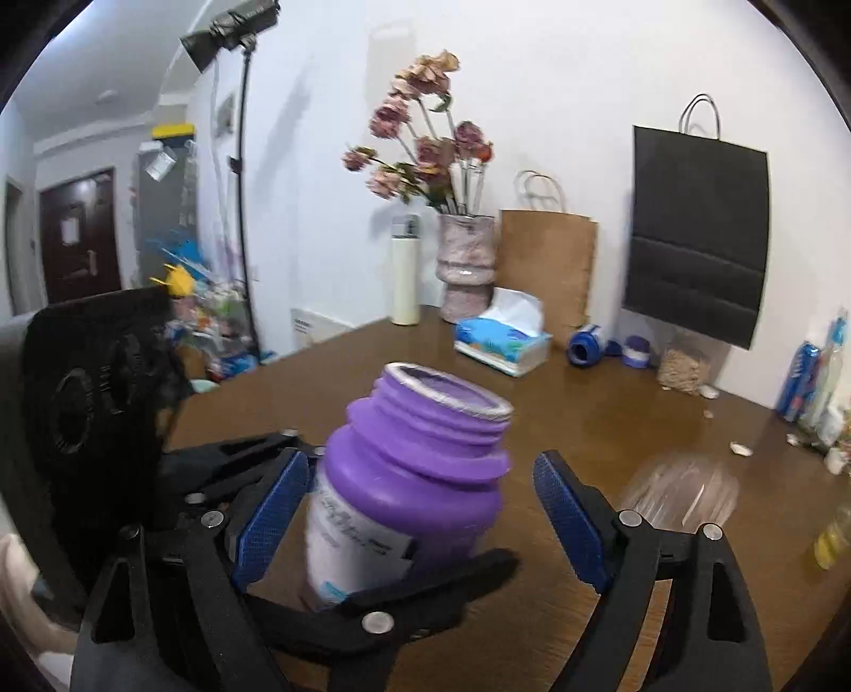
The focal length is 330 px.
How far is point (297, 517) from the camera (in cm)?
25.5
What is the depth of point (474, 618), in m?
0.175
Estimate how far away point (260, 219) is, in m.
1.314
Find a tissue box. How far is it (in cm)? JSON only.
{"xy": [492, 342], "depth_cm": 50.6}
